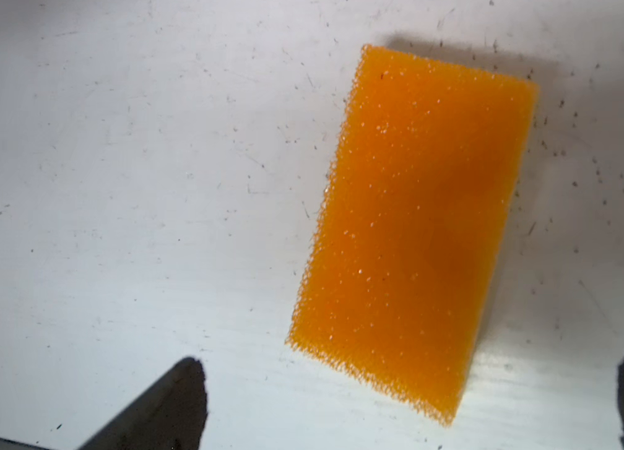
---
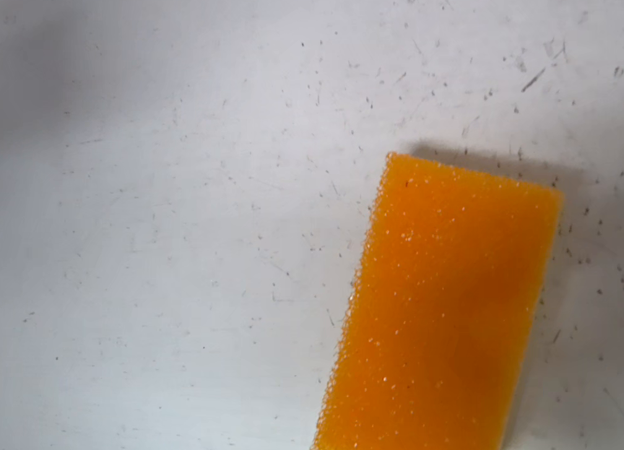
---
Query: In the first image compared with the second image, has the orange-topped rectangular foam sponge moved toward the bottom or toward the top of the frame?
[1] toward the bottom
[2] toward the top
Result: 2
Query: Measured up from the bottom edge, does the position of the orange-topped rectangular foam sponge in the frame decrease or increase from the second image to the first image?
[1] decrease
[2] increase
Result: 2
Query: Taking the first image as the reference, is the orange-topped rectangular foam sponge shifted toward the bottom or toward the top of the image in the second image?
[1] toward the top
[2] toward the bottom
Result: 2
